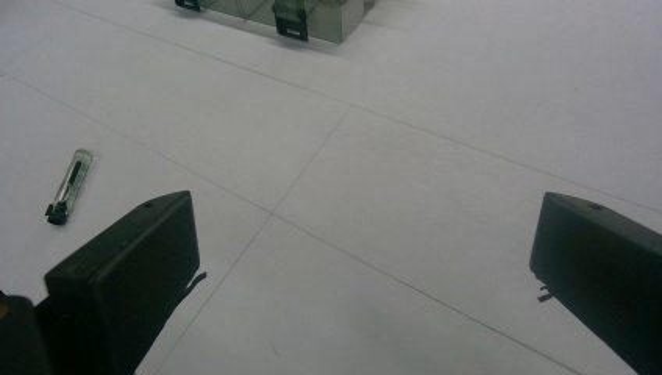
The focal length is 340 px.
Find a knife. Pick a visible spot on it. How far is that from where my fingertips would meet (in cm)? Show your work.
Where the fingertips would meet: pixel (357, 213), depth ≈ 11.2 cm
Knife: pixel (67, 186), depth ≈ 20.8 cm
Ahead = object depth − fingertip depth = 20.8 − 11.2 = 9.6 cm
Right of the fingertips ≈ -17.1 cm
Down from the fingertips ≈ -0.9 cm
Straight-line distance = √(ahead² + right² + down²) = √(9.6² + (-17.1)² + (-0.9)²) = 19.6 cm
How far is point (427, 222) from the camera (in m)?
0.181
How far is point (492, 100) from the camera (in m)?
0.220
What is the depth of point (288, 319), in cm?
16.2
